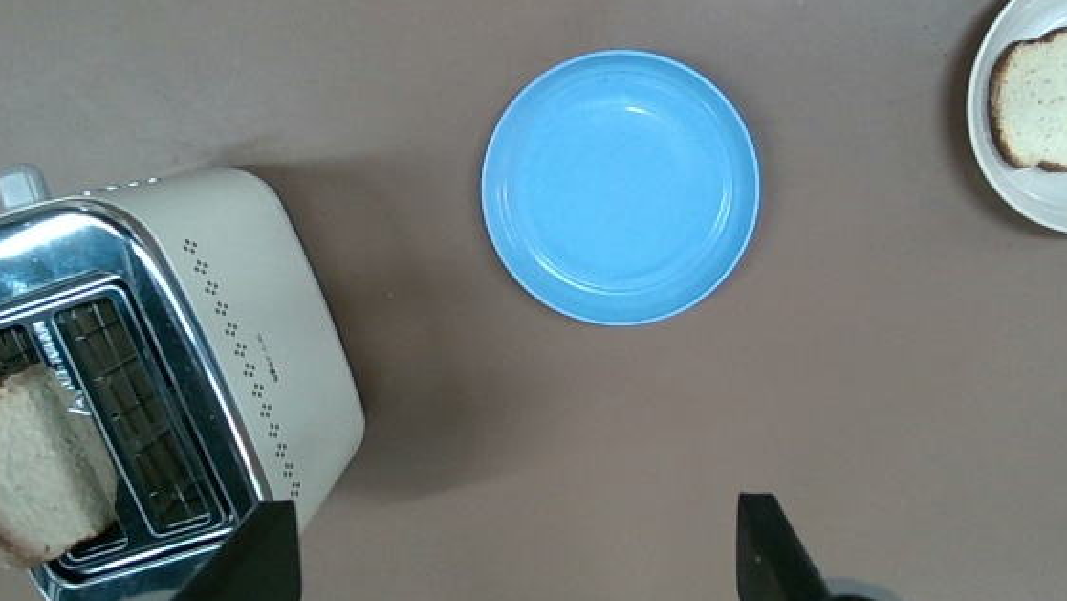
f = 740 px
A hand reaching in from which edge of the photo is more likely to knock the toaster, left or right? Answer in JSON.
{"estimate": "left"}
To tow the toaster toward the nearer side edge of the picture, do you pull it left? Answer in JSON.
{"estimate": "yes"}
